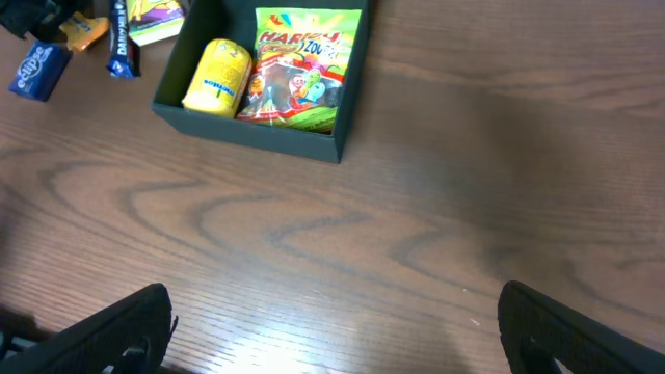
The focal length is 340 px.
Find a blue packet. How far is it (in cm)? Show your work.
Pixel: (47, 57)
Endpoints: (26, 96), (54, 44)
Size in pixels = sqrt((54 - 26)^2 + (96 - 44)^2) = 59 px
Actual size ≈ 7.8 cm
Depth = focal length * actual size / size in pixels = 340 * 7.8 / 59 = 44.9 cm
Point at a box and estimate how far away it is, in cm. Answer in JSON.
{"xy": [220, 19], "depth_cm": 43.5}
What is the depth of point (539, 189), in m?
0.37
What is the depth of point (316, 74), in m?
0.39
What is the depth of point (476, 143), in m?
0.39
